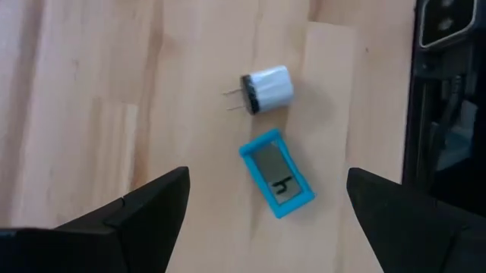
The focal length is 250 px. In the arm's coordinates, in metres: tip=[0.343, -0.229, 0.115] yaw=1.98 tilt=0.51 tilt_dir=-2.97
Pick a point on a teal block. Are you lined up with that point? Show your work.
Teal block: pixel (277, 174)
Going straight down, the gripper lands at: (243, 178)
Error right in the picture ≈ 0.025 m
Error up in the picture ≈ 0.003 m
Picture right, in the arm's axes = (cos(yaw), sin(yaw)) = (cos(1.98), sin(1.98)) = (-0.398, 0.917)
Picture up, in the arm's axes = (-sin(yaw), cos(yaw)) = (-0.917, -0.398)
Move = error right × picture right + error up × picture up = 0.025 × (-0.398, 0.917) + 0.003 × (-0.917, -0.398) = (-0.013, 0.022) m
Goal = tip + move = (0.343, -0.229) + (-0.013, 0.022) = (0.330, -0.207) m
Length of the move = √((-0.013)² + 0.022²) = 0.026 m
Lined up (within 0.02 m)? 0.026 ≥ 0.02, so no
